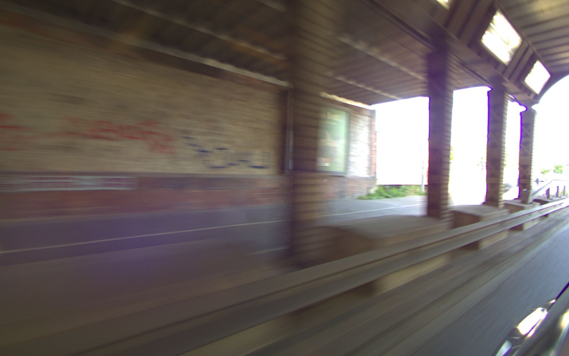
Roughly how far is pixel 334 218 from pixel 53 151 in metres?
6.89

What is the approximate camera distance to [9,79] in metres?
6.18

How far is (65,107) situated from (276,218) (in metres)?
5.49

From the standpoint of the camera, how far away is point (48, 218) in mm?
6482

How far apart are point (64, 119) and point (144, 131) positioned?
1.71 meters

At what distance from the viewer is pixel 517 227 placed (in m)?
8.06

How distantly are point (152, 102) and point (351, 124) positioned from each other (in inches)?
342

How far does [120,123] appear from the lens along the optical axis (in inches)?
297

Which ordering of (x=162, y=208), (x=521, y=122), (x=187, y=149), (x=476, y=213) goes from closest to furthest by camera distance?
1. (x=476, y=213)
2. (x=162, y=208)
3. (x=187, y=149)
4. (x=521, y=122)

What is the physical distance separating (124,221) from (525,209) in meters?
9.57

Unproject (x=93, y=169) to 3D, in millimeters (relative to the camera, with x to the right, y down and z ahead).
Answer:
(-4580, -196, 7201)

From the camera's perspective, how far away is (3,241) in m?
4.77

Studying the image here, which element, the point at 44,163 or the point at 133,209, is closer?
the point at 44,163

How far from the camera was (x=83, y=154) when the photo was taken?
707cm

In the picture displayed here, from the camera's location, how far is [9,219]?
613 centimetres

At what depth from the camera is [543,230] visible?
7.75 meters

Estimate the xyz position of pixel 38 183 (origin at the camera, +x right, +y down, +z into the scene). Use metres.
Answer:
(-5.28, 0.11, 6.45)

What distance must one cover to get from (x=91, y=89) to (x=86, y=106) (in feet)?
1.40

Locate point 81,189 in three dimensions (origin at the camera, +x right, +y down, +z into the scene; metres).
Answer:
(-4.70, 0.26, 6.94)

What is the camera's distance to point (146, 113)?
26.1 ft

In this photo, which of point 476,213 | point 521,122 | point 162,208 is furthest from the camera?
point 521,122

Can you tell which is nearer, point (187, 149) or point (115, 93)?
point (115, 93)

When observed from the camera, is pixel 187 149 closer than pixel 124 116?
No
